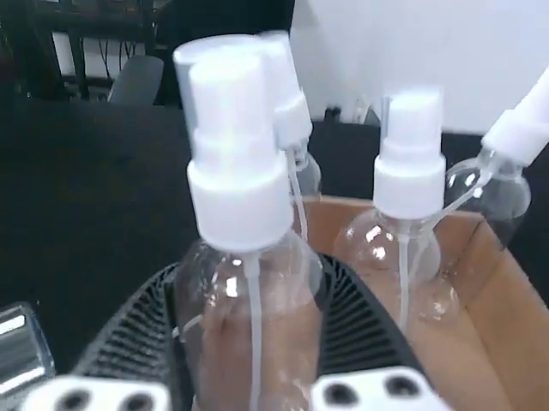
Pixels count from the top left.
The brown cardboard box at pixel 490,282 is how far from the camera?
Somewhere near 22.0 centimetres.
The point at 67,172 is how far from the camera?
Somewhere near 31.2 centimetres.
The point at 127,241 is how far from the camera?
Somewhere near 26.2 centimetres.
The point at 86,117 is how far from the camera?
Somewhere near 37.7 centimetres.
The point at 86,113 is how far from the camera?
Somewhere near 38.2 centimetres.
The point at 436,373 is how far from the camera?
Somewhere near 20.9 centimetres.
